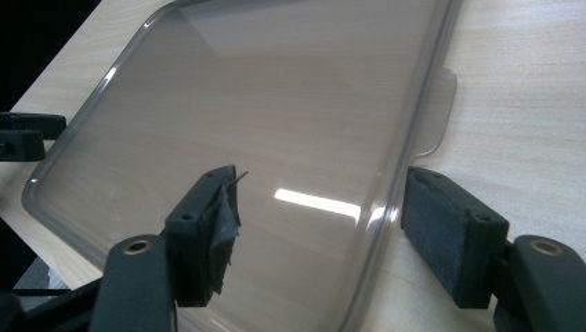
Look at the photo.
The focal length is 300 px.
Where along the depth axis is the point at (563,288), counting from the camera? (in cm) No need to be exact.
5

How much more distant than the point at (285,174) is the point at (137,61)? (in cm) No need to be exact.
15

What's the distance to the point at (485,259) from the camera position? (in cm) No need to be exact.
7

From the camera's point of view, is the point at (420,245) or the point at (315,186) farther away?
point at (315,186)

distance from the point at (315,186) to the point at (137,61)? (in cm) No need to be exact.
26

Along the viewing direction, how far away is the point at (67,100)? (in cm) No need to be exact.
34

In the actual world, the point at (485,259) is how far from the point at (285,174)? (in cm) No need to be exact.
10

